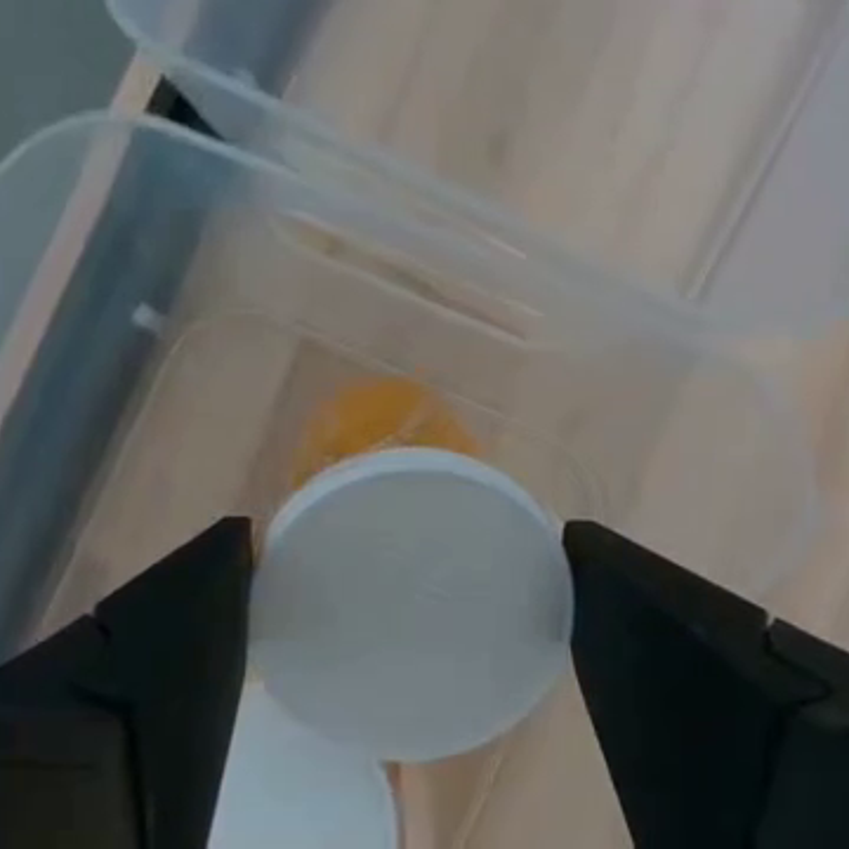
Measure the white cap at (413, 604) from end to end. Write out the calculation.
True size ≈ 4.0 cm
Edges: (253, 604), (571, 604)
Size in pixels = 571 − 253 = 318 px
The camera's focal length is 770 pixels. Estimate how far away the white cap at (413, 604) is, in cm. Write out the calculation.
Depth = focal length × true size ÷ size in pixels = 770 × 4.0 ÷ 318 = 9.7 cm
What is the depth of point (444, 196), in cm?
18.9
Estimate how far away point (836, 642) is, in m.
0.170
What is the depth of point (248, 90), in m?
0.195
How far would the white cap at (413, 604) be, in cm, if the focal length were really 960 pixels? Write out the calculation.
Depth = focal length × true size ÷ size in pixels = 960 × 4.0 ÷ 318 = 12.1 cm
